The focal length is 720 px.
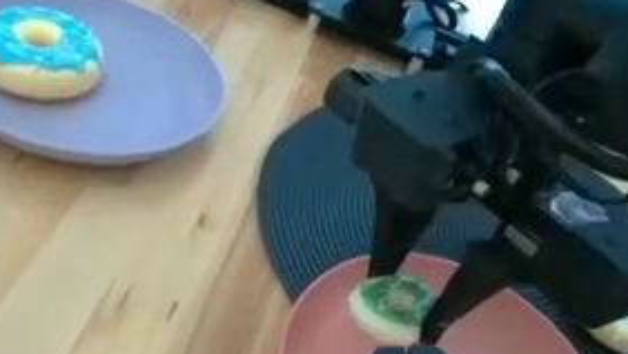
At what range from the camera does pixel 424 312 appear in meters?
0.380

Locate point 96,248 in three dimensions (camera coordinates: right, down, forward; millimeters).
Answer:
(-125, 42, 421)

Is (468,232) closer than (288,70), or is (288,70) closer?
(468,232)

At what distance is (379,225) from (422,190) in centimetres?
9.5

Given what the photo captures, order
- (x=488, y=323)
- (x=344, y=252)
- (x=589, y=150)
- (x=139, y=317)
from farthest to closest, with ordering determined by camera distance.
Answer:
(x=344, y=252) > (x=488, y=323) > (x=139, y=317) > (x=589, y=150)

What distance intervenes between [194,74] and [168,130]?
0.065 m

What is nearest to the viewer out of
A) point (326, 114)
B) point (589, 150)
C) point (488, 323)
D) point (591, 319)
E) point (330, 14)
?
point (589, 150)

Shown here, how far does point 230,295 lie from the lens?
42.6 centimetres

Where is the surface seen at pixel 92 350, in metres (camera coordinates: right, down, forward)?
(-0.113, 0.089, 0.367)

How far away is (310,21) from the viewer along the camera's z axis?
28.41 inches

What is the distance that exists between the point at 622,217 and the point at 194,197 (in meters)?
0.393

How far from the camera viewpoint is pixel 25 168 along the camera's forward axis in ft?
1.483

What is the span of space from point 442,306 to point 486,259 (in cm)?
4.6

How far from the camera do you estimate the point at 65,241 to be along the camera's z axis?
0.417 meters

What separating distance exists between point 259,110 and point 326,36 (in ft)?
0.540

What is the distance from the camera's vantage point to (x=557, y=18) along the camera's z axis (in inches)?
10.95

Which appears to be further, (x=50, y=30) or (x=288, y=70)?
(x=288, y=70)

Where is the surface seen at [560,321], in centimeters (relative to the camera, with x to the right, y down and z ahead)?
(17.6, 10.3, 50.1)

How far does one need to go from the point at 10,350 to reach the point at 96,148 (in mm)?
160

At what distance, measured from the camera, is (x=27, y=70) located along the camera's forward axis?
0.478 m

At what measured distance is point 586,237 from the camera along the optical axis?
294mm

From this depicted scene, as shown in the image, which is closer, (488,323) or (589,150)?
(589,150)

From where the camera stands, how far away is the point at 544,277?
29.8cm
